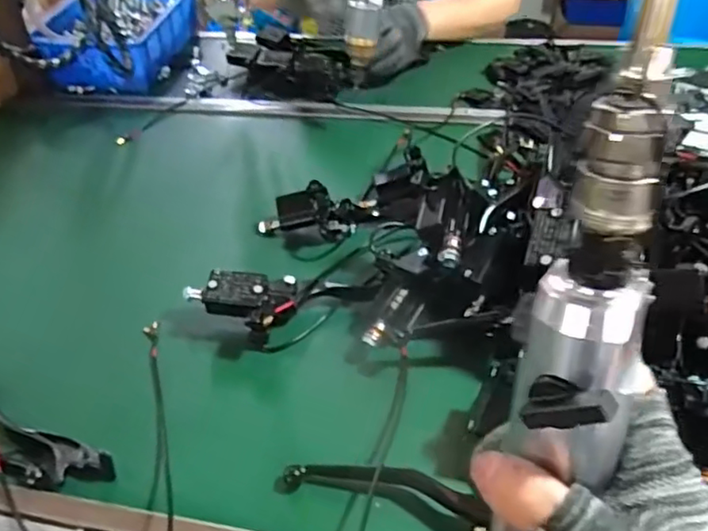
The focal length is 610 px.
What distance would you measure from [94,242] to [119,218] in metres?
0.052

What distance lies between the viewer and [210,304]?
0.548 m

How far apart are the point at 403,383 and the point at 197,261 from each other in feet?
0.916

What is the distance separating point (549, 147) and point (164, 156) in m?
0.515

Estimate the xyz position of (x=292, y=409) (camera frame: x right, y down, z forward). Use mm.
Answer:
(-54, 125, 525)

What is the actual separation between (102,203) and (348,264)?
0.338 meters

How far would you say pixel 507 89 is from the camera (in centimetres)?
92.4

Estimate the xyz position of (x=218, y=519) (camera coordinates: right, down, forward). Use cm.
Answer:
(-10.1, 18.8, 44.4)

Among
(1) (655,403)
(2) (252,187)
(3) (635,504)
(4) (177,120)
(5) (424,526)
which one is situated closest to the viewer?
(3) (635,504)

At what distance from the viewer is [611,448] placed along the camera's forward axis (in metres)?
0.218

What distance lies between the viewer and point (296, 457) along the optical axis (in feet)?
1.611

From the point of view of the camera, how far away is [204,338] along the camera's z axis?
0.570 meters

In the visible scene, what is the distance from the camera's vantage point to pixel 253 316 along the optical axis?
53.4cm

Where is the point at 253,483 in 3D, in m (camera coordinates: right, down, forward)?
(-0.079, 0.171, 0.471)

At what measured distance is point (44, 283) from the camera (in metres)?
0.634

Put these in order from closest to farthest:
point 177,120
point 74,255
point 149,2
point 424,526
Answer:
point 424,526, point 74,255, point 177,120, point 149,2

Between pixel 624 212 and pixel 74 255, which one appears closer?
pixel 624 212

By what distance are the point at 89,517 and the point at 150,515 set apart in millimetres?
44

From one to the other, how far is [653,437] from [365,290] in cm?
41.6

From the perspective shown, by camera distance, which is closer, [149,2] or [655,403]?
[655,403]

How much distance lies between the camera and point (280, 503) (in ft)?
1.511

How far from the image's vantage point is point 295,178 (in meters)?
0.777
